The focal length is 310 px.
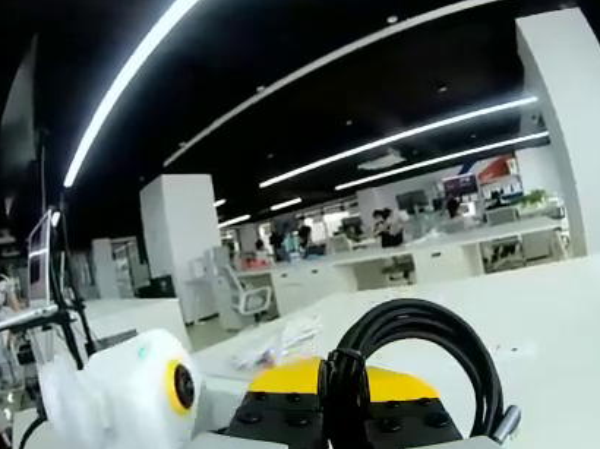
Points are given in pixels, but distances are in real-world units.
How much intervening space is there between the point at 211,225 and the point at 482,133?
15.961 ft

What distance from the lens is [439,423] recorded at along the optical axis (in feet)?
0.203

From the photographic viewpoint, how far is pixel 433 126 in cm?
424.7

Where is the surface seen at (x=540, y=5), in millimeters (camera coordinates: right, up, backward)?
(2036, 2029, -1579)

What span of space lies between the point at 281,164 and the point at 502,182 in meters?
3.823

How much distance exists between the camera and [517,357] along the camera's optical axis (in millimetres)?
318

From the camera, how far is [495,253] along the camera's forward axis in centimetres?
352.8

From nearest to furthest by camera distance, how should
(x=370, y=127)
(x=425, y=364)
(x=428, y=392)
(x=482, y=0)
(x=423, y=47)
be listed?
1. (x=428, y=392)
2. (x=425, y=364)
3. (x=482, y=0)
4. (x=423, y=47)
5. (x=370, y=127)

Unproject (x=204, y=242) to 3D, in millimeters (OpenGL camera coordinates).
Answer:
(-1600, -283, -4974)

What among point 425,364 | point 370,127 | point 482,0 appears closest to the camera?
point 425,364

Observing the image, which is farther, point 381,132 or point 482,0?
point 381,132

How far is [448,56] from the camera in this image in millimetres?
2753

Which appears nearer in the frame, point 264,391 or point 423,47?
point 264,391

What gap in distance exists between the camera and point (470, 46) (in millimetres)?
2513

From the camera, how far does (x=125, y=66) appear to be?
200.6 cm

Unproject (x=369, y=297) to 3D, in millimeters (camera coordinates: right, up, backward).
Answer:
(230, -247, -1000)

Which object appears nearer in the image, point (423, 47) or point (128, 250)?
point (423, 47)

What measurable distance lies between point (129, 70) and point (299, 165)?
335.9 centimetres

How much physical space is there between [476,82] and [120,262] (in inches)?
262.87

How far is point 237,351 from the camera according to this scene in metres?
0.679

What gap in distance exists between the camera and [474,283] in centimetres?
81.0

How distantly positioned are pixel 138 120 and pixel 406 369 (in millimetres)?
3956

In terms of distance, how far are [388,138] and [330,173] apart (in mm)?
1114
